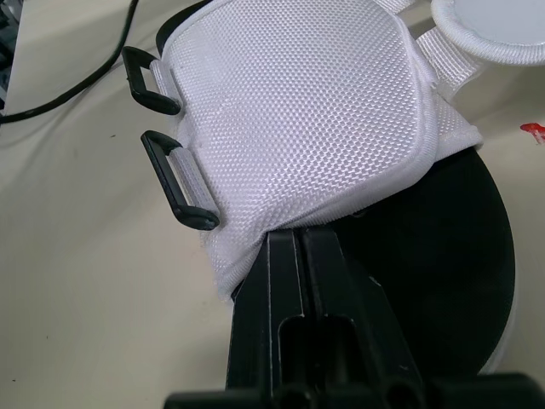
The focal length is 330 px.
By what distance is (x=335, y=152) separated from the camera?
89 millimetres

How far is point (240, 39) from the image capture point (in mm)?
116

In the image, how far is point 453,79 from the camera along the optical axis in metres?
0.103

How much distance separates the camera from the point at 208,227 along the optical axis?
95mm

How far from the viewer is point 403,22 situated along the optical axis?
4.35 inches

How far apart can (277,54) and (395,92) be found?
0.133ft

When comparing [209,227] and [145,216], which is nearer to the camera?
[209,227]

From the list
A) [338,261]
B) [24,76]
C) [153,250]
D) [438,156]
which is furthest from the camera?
[24,76]

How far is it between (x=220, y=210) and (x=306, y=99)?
0.042 m

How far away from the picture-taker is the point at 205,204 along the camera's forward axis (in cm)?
9.7

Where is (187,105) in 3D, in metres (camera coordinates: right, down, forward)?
(-0.032, -0.037, 0.122)

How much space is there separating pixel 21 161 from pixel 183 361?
0.533 feet

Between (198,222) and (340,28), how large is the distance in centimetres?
7.7

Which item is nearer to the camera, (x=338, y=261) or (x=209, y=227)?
(x=338, y=261)

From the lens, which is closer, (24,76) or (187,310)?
(187,310)

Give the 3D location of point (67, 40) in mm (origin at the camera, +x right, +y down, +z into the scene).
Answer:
(-173, -137, 274)

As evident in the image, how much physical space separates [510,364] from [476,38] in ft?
0.352

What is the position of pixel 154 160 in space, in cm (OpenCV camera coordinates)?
(-3.7, -1.4, 10.3)

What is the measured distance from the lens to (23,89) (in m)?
0.239

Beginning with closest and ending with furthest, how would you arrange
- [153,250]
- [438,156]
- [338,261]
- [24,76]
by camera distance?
[338,261] < [438,156] < [153,250] < [24,76]

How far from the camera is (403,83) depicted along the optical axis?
9.7 centimetres

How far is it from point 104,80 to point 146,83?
0.123 metres

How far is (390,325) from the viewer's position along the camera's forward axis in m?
0.060
